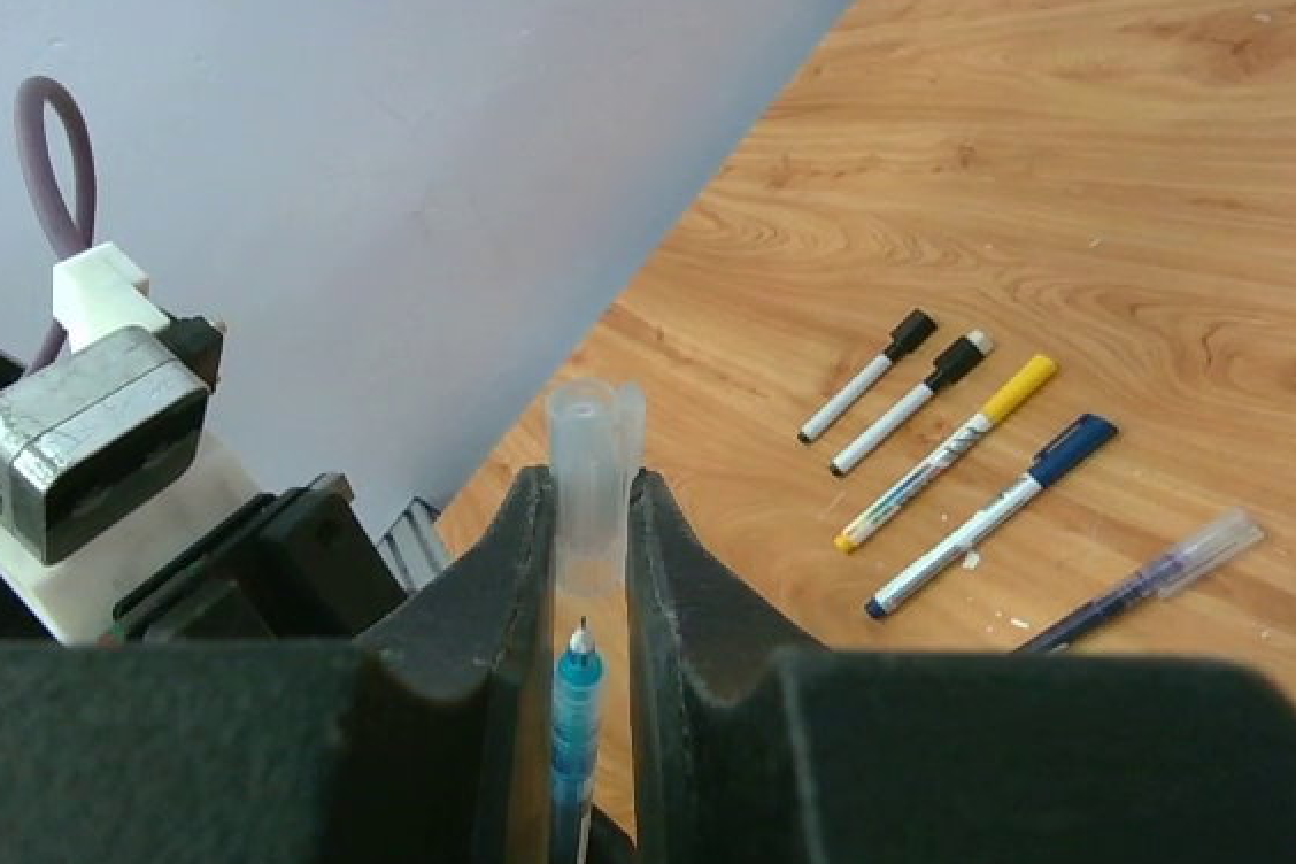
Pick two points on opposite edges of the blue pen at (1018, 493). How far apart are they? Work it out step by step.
Physical size ≈ 13.9 cm
Opposite edges: (876, 618), (1104, 419)
Apparent size = √((1104 − 876)² + (618 − 419)²) = 303 px
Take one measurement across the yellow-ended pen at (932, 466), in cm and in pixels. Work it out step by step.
Physical size ≈ 14.2 cm
Opposite edges: (841, 549), (1050, 359)
Apparent size = √((1050 − 841)² + (549 − 359)²) = 282 px
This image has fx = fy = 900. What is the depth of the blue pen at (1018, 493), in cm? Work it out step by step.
Distance from the camera = focal length × physical size / apparent size = 900 × 13.9 / 303 = 41.3 cm
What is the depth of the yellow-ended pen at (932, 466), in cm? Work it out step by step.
Distance from the camera = focal length × physical size / apparent size = 900 × 14.2 / 282 = 45.3 cm
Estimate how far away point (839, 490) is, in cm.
50.1
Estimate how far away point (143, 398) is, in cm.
18.9
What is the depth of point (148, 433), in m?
0.192
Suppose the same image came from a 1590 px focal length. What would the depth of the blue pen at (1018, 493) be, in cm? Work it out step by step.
Distance from the camera = focal length × physical size / apparent size = 1590 × 13.9 / 303 = 72.9 cm
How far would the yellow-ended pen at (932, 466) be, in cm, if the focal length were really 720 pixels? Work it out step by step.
Distance from the camera = focal length × physical size / apparent size = 720 × 14.2 / 282 = 36.3 cm
